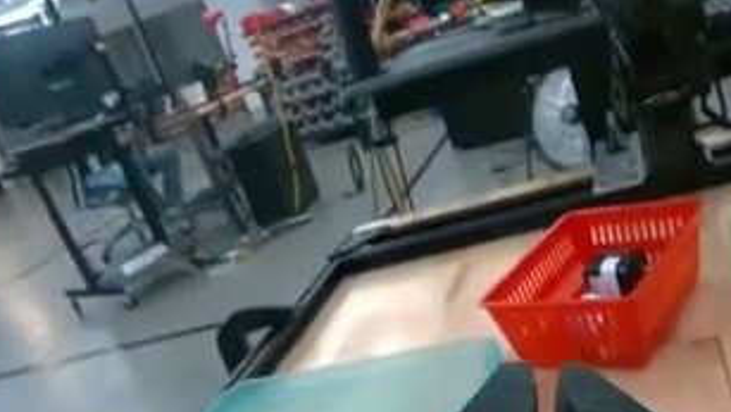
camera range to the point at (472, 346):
47.8 cm
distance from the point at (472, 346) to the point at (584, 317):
7.7 cm
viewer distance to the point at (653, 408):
43.5 cm
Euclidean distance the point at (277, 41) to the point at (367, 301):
358.3 cm
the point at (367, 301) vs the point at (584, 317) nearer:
the point at (584, 317)
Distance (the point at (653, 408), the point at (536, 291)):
15.7 cm
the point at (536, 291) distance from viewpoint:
57.6 cm
